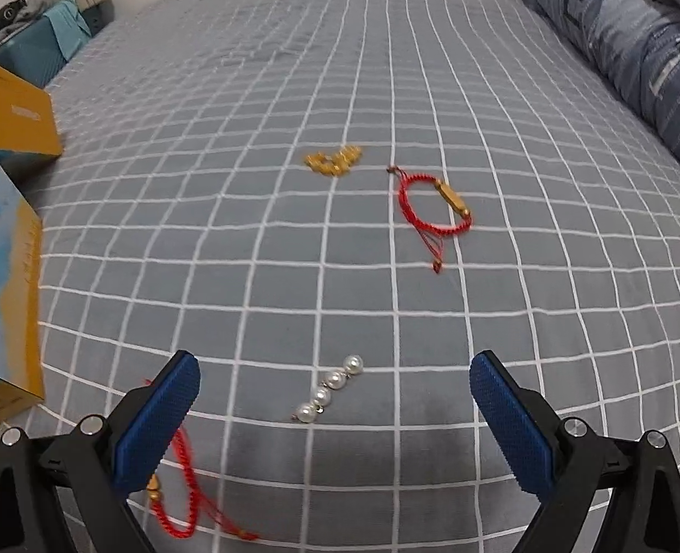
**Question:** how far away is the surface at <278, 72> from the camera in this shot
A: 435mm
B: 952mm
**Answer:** A

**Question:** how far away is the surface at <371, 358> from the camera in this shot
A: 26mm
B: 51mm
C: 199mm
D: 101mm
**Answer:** C

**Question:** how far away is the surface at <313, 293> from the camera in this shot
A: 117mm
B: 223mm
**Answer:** B

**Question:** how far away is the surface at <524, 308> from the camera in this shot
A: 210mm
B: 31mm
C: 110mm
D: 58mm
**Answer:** A

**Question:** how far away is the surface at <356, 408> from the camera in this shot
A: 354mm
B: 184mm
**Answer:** B

